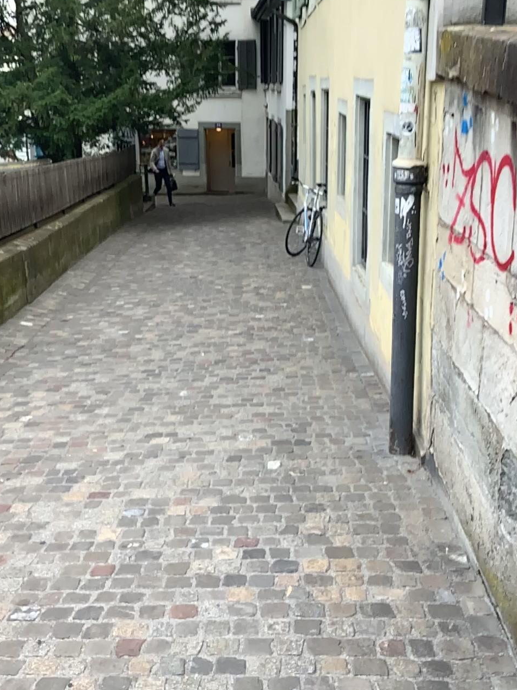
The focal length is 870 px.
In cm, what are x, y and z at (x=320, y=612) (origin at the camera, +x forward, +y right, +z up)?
(284, 20, -88)

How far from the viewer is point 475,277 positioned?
10.4 feet

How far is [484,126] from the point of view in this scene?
305cm

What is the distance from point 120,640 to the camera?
270 centimetres

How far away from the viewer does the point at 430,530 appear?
339cm

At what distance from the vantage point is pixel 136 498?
3.82 metres

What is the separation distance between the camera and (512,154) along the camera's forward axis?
255 centimetres

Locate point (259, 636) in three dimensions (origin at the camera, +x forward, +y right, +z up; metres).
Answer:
(2.70, 0.00, -0.91)

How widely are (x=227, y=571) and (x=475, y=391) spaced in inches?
43.7

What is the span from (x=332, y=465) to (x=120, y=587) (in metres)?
1.37

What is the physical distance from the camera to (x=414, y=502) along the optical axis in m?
3.67

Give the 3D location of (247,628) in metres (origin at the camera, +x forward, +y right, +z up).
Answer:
(2.75, -0.04, -0.90)

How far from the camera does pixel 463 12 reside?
11.4 ft

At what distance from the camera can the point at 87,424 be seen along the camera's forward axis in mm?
4834
